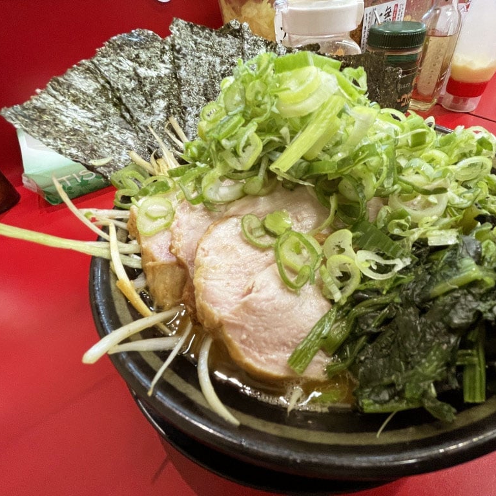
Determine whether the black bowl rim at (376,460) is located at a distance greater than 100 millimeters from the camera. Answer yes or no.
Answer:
yes
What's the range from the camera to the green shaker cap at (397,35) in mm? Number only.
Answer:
341
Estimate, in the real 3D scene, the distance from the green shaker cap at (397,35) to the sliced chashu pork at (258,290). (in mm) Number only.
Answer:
258
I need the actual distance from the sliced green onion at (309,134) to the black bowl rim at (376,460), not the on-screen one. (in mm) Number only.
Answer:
134
